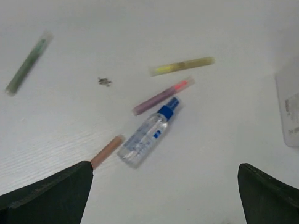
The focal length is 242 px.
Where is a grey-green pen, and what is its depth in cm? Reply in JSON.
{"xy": [28, 62], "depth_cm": 37.9}
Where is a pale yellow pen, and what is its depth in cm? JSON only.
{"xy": [181, 65], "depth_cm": 41.4}
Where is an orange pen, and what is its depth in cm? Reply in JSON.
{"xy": [108, 150], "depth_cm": 36.6}
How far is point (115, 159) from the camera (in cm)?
36.9
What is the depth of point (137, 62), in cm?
41.1
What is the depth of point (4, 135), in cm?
35.1
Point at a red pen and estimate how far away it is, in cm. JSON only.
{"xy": [163, 95], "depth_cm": 39.7}
